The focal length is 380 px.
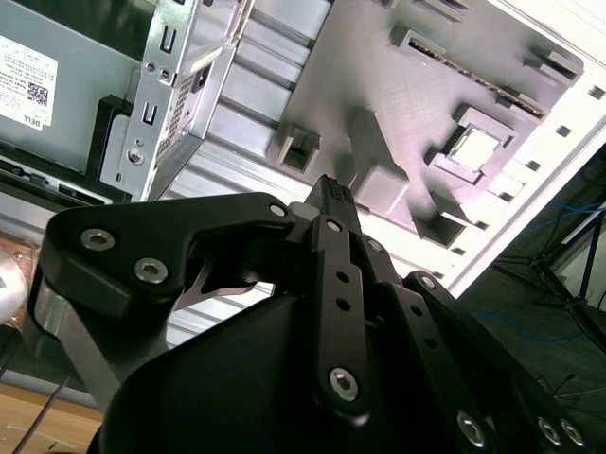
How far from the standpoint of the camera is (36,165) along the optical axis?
212 mm

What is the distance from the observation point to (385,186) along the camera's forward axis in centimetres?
23.3

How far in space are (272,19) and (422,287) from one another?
11.15 inches

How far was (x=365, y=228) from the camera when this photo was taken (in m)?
0.42

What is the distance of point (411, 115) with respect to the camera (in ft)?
1.14

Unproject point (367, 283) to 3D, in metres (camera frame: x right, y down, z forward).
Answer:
(0.020, 0.017, 0.112)

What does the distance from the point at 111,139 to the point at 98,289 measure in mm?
156

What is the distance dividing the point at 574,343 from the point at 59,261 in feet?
7.06

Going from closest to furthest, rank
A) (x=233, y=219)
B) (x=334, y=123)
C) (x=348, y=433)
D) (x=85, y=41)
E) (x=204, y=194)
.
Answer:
(x=348, y=433)
(x=233, y=219)
(x=85, y=41)
(x=334, y=123)
(x=204, y=194)

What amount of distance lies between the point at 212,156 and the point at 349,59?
0.537ft

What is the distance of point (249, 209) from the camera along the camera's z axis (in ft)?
0.36

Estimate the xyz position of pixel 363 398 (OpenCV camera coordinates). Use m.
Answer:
(0.010, 0.030, 0.064)

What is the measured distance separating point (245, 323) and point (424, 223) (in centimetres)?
35.6

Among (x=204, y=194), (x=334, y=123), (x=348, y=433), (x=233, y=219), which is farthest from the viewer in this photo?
(x=204, y=194)

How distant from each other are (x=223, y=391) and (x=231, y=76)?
32.7cm

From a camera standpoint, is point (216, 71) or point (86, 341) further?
point (216, 71)

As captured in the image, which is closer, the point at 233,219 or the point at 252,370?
the point at 252,370

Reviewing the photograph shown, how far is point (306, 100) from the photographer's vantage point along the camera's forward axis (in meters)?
0.34

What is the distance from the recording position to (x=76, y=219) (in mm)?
76

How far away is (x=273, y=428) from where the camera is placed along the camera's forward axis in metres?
0.06

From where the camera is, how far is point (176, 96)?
0.19 meters

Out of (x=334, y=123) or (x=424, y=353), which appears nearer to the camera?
(x=424, y=353)

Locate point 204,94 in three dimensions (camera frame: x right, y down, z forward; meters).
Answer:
(-0.089, -0.119, 0.340)
